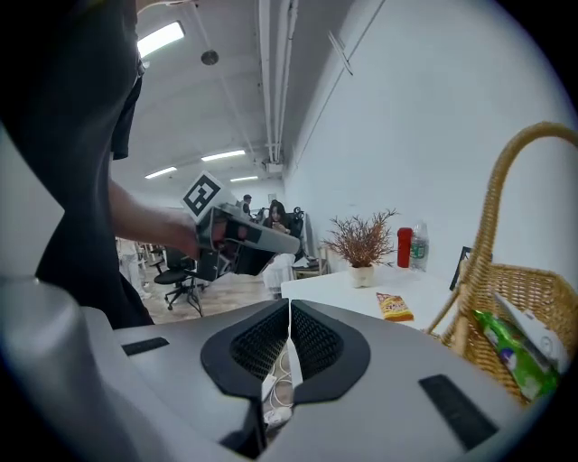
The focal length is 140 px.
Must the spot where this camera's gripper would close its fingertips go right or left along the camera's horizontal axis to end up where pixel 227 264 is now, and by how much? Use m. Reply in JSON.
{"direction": "left", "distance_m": 0.089}

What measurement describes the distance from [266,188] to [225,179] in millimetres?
1784

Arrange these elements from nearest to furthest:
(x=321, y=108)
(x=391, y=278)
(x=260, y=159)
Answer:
(x=391, y=278), (x=321, y=108), (x=260, y=159)

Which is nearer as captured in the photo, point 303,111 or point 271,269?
point 271,269

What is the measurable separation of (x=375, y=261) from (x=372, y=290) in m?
0.107

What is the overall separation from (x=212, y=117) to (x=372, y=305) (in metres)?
3.881

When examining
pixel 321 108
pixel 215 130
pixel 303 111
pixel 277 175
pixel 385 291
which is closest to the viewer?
pixel 385 291

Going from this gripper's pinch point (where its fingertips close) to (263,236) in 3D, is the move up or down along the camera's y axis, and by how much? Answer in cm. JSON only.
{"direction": "up", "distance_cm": 4.6}

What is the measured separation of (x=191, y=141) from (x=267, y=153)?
230.1 centimetres

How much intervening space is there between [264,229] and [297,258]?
1647 mm

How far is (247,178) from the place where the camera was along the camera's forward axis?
16.832ft

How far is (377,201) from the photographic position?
2.412ft

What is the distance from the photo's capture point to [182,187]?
453.9cm

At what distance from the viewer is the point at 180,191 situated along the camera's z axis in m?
4.496

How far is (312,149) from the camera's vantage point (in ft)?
5.732

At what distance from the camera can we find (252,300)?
5.243 ft

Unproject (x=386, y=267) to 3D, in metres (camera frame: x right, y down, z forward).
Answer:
(0.458, 0.171, 0.550)

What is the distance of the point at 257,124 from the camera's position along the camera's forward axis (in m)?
2.816

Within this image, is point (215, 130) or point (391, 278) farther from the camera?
point (215, 130)

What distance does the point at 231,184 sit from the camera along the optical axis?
17.159ft

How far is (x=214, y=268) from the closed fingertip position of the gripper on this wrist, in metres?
0.125

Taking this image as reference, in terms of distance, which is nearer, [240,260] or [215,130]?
[240,260]

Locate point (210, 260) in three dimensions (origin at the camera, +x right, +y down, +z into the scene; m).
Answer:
(-0.114, 0.042, 0.180)

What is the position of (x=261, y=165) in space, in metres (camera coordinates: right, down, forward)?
(-1.018, -2.383, 4.584)

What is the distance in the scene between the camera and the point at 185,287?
1.631m

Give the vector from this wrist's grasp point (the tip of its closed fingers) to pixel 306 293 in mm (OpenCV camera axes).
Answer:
(68, 171, 355)

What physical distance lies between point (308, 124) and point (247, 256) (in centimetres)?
223.8
